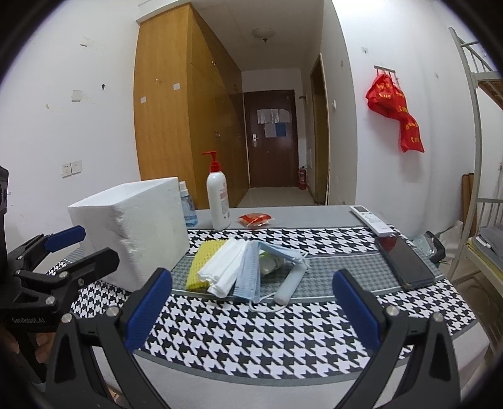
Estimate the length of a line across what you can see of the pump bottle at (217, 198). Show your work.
Real size ≈ 19.9 cm
Opposite edges: (212, 151), (221, 230)
Size in the image = √((221 − 212)² + (230 − 151)²) = 80 px
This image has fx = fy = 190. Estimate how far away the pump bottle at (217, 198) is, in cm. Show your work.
Depth = focal length × real size ÷ size in the image = 190 × 19.9 ÷ 80 = 47.3 cm
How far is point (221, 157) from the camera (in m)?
2.221
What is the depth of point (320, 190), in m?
2.800
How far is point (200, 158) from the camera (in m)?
1.624
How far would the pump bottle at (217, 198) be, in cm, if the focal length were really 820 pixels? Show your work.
Depth = focal length × real size ÷ size in the image = 820 × 19.9 ÷ 80 = 204.0 cm
